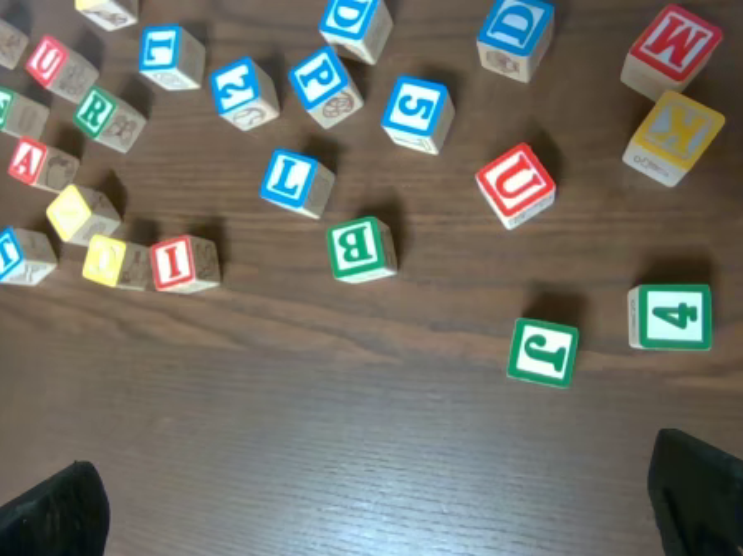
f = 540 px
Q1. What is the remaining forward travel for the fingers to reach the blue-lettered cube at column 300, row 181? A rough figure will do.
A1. 9 inches

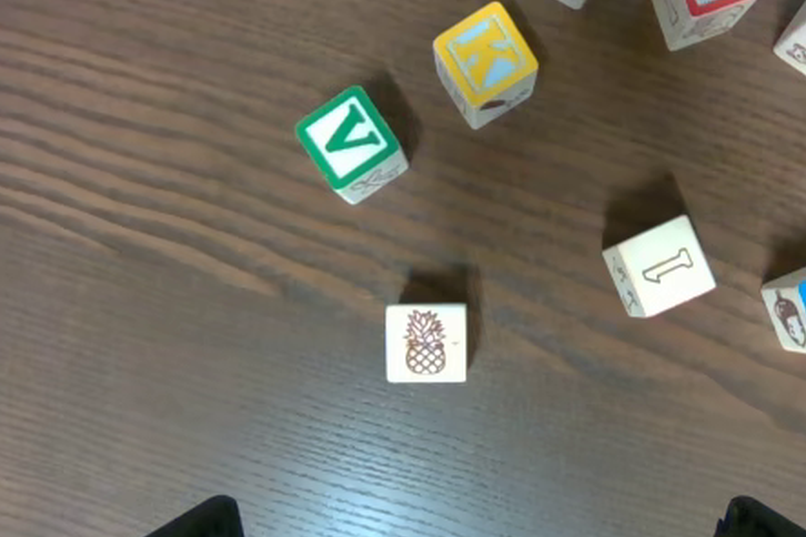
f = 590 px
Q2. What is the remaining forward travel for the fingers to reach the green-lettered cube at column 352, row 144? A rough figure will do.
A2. 6 inches

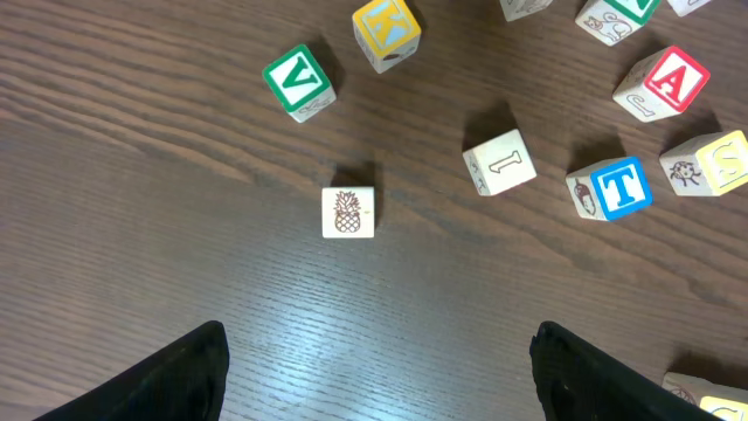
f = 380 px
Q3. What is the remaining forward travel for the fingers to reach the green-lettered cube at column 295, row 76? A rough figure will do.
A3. 6 inches

